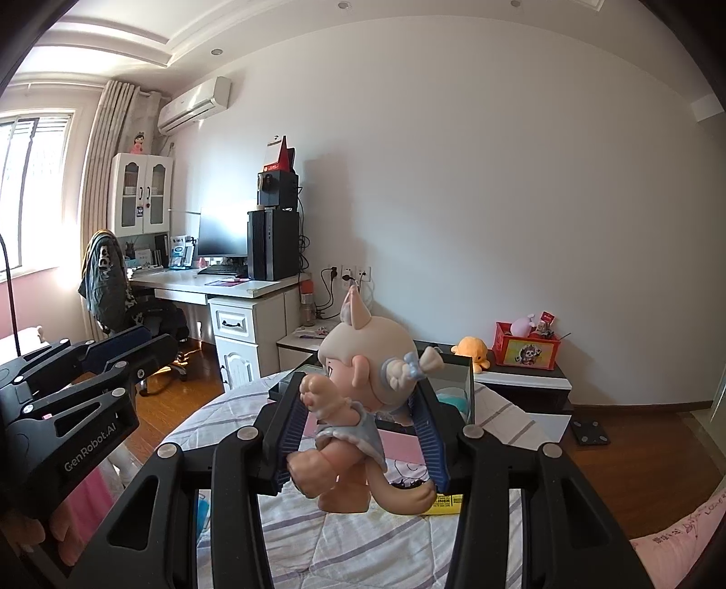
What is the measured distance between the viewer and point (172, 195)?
192.2 cm

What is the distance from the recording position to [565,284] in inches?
47.56

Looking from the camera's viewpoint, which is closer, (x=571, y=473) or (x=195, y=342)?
(x=571, y=473)

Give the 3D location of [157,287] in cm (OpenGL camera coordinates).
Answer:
(-122.7, 14.5, -138.9)

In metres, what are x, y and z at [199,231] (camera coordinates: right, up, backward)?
(-1.095, 0.551, -1.665)

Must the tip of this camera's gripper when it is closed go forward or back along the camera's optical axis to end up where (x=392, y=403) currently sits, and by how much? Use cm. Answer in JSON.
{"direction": "back", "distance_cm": 3.7}

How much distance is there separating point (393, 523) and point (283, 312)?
4.193ft

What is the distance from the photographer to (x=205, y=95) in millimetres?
1417

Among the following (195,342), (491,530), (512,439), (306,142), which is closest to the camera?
(491,530)

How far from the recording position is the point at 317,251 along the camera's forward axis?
5.252 ft

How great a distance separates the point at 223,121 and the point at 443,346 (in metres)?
2.242

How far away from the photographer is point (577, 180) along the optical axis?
3.446ft

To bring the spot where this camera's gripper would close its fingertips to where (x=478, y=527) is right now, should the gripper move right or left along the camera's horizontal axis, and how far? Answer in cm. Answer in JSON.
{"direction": "right", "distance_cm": 2.4}

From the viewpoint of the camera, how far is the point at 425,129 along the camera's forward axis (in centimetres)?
125.9

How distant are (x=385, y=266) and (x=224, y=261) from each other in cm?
110.1

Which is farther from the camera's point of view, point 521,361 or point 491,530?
point 521,361

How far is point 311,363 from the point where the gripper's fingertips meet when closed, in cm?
34.7

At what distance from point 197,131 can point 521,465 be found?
2.661 metres

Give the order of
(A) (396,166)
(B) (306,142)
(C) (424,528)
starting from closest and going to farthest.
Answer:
(C) (424,528)
(A) (396,166)
(B) (306,142)

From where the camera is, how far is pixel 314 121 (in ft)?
4.672

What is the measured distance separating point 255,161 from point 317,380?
6.415 feet

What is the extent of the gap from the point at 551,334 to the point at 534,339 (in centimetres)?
18.1

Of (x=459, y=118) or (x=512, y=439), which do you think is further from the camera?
(x=459, y=118)

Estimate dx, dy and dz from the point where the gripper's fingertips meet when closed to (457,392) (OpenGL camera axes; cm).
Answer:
(14.2, -8.1, -24.2)

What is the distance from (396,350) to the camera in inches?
3.77

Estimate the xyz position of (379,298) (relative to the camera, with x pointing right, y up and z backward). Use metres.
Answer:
(0.118, 0.066, -1.554)

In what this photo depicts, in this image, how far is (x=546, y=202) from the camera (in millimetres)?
1149
